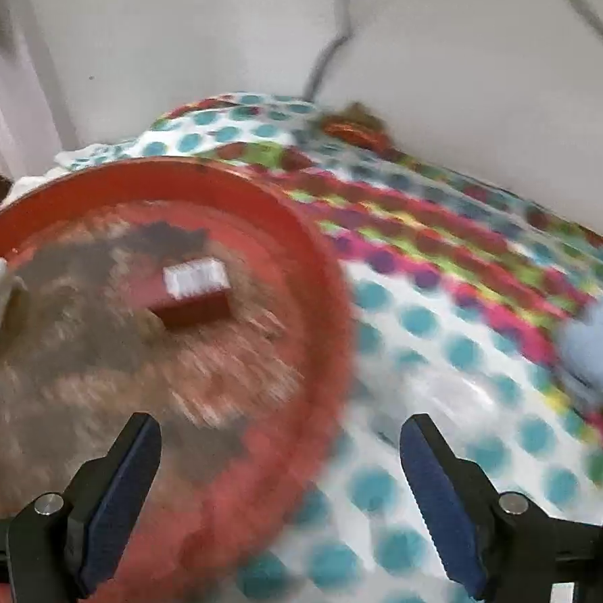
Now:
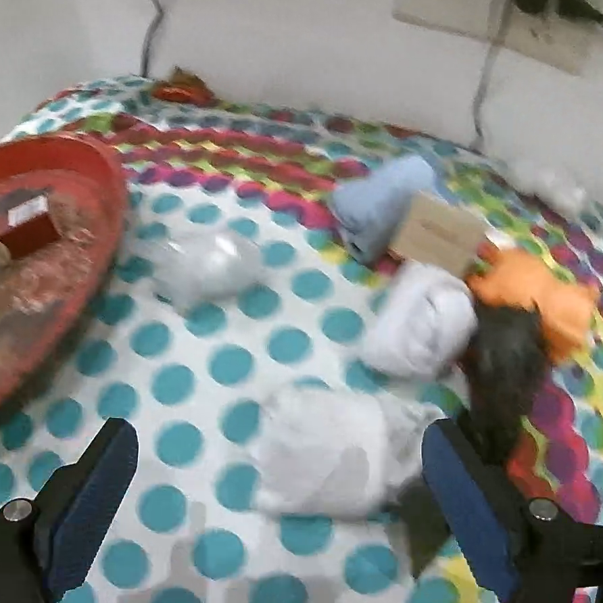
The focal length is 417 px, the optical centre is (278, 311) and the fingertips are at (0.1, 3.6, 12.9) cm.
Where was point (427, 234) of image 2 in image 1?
out of view
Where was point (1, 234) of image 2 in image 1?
[158, 304]
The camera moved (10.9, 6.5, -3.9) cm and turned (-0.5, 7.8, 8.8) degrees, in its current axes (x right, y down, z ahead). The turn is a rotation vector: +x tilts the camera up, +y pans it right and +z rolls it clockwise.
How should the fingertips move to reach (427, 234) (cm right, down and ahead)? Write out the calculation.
Same point in image 1: out of view, so can't triangulate
Depth by eye ≈ 21.8 cm
Right of the camera ≈ 8.2 cm
Down from the camera ≈ -4.2 cm
Offset = (right, down, depth) − fingertips = (8.2, -4.2, 21.8) − (0.1, 3.6, 12.9) = (8.1, -7.8, 8.9) cm
Between the fingers? no
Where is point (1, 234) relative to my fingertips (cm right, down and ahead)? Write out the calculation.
Same point in image 1: (158, 304)
Lens distortion: too large to triangulate
Depth by eye ≈ 25.8 cm
Right of the camera ≈ -20.8 cm
Down from the camera ≈ -5.8 cm
Offset = (right, down, depth) − fingertips = (-20.8, -5.8, 25.8) − (0.1, 3.6, 12.9) = (-20.9, -9.4, 12.9) cm
Between the fingers? no
